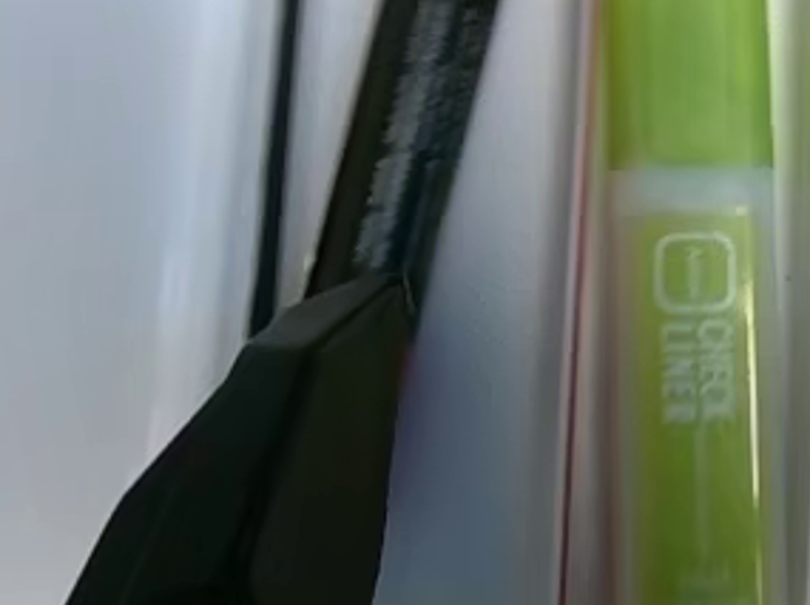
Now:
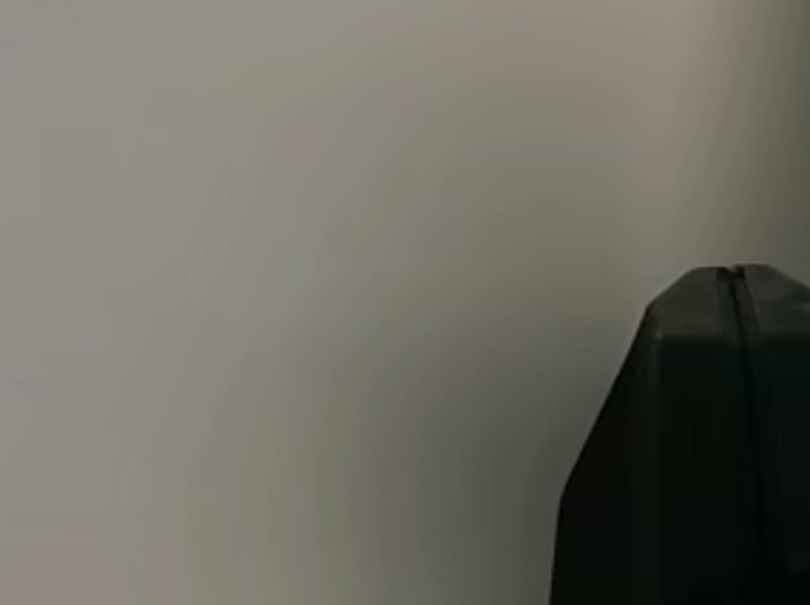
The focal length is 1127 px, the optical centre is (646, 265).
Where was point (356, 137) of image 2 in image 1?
out of view
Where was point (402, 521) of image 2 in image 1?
out of view
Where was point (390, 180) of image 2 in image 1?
out of view
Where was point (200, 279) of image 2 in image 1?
out of view
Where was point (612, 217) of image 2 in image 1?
out of view
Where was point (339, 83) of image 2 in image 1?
out of view
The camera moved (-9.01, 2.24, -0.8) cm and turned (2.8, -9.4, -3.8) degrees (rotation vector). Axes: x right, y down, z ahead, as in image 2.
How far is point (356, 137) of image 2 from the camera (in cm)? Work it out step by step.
Same point in image 1: out of view, so can't triangulate
Depth by eye ≈ 21.6 cm
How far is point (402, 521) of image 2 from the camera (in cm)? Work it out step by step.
Same point in image 1: out of view, so can't triangulate
Depth by eye ≈ 20.0 cm
